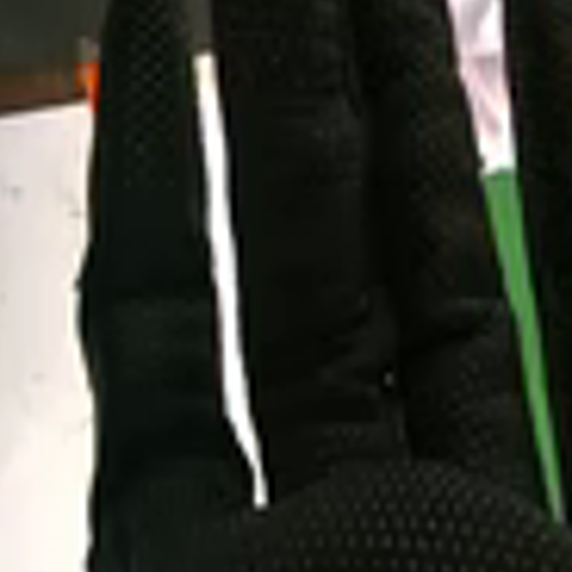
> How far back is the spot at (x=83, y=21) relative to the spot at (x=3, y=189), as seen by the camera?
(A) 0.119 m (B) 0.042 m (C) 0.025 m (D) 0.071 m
B
